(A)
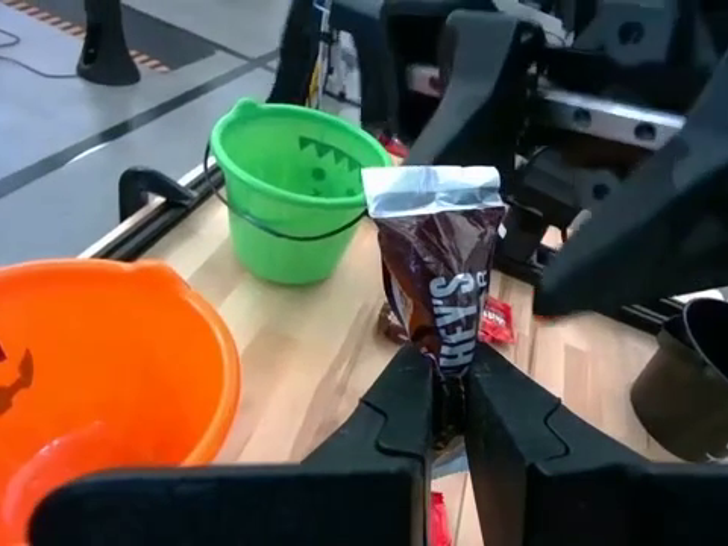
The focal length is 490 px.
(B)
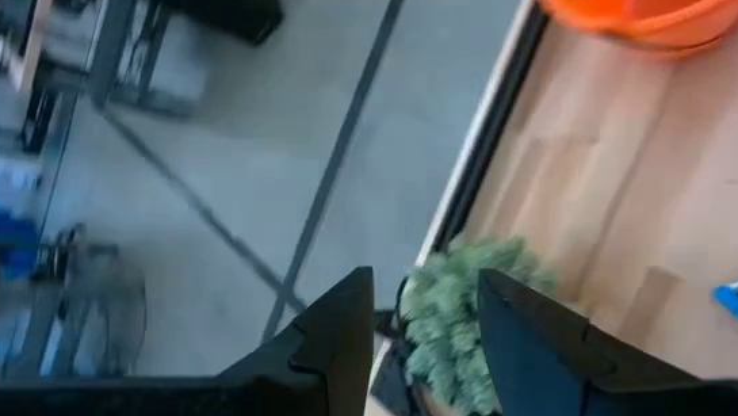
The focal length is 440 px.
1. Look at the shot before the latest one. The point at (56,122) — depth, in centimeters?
203 centimeters
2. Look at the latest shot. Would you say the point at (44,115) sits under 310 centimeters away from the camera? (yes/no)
no
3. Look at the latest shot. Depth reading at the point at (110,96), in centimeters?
247 centimeters
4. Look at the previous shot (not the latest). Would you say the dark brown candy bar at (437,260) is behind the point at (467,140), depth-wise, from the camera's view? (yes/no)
no
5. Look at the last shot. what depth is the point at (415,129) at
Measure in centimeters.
160 centimeters
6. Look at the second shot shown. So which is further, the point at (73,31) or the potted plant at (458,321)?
the point at (73,31)
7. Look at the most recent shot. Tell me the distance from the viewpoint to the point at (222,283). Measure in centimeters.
232 centimeters
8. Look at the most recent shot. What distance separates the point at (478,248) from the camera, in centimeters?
38 centimeters
